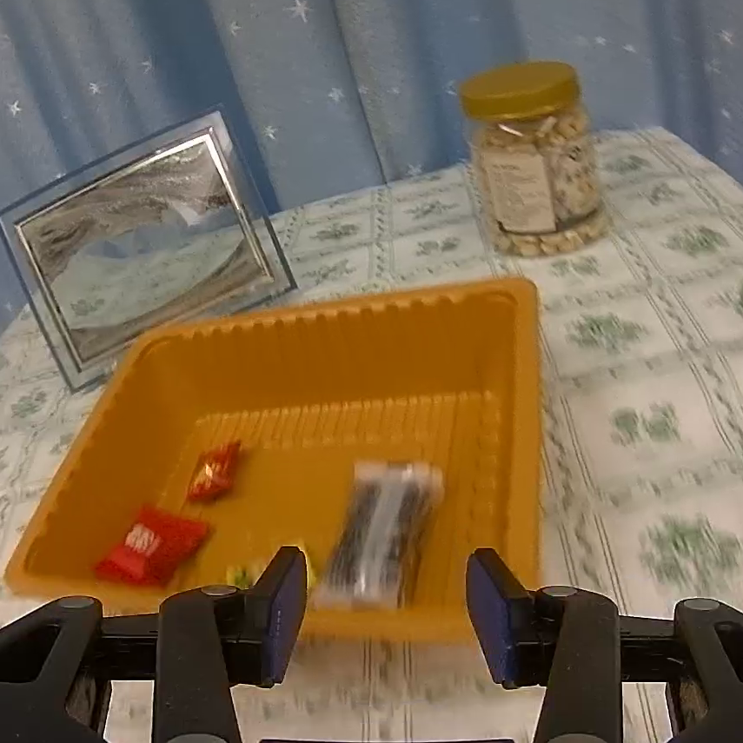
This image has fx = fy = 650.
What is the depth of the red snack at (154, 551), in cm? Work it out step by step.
True size: about 3.4 cm
Endpoints: (128, 531), (177, 569)
Apparent size = sqrt((177 - 128)^2 + (569 - 531)^2) = 62 px
Distance from the camera = focal length * true size / apparent size = 650 * 3.4 / 62 = 35.6 cm
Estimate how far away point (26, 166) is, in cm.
69.7
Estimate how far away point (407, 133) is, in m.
0.692
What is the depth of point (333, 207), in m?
0.692
